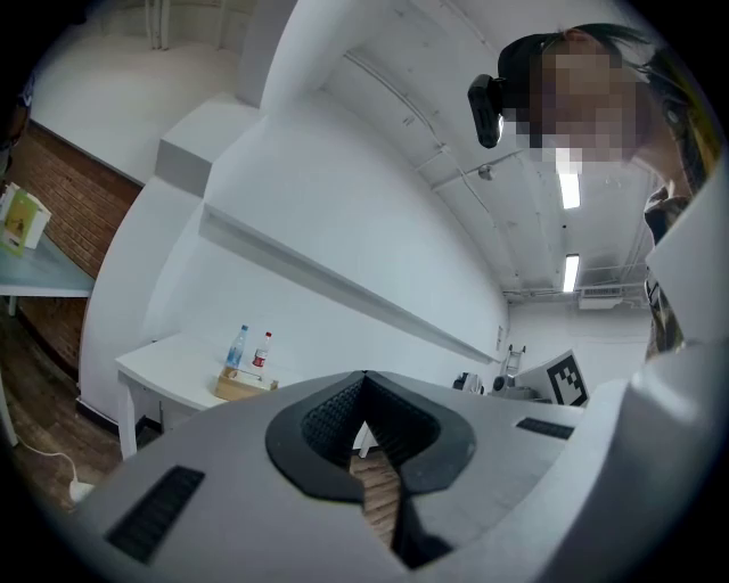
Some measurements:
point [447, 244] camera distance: 198.6 cm
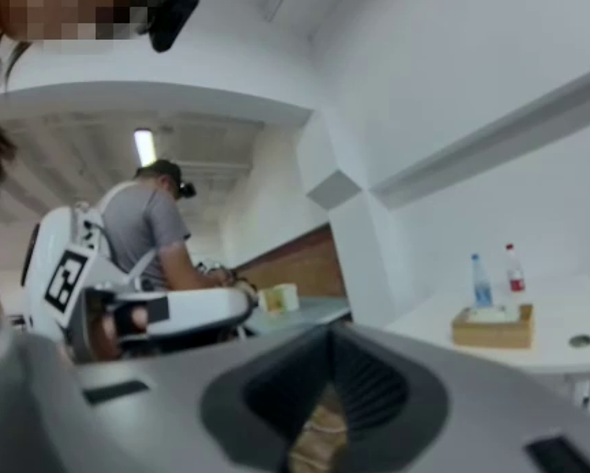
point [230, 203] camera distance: 503.4 cm
